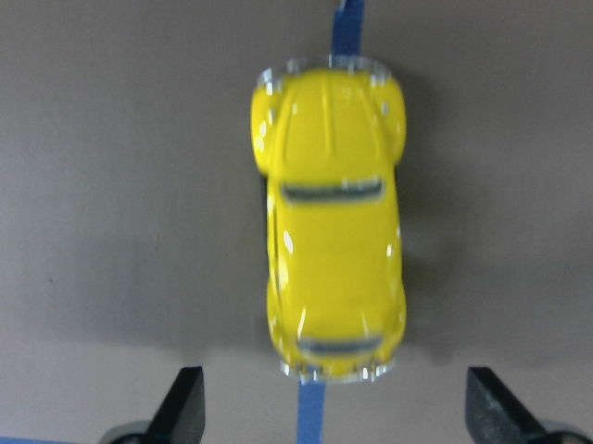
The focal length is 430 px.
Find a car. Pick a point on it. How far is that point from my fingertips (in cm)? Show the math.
Where the fingertips would meet: at (332, 377), depth ~ 16.0 cm
Car: at (328, 115), depth ~ 11.8 cm
Forward = object depth - fingertip depth = 11.8 - 16.0 = -4.2 cm
Right of the fingertips ~ -0.4 cm
Down from the fingertips ~ -8.8 cm
Total distance = sqrt(forward**2 + right**2 + down**2) = sqrt((-4.2)**2 + (-0.4)**2 + (-8.8)**2) = 9.8 cm
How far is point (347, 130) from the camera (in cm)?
11.8
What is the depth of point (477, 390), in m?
0.137
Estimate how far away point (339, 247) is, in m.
0.121
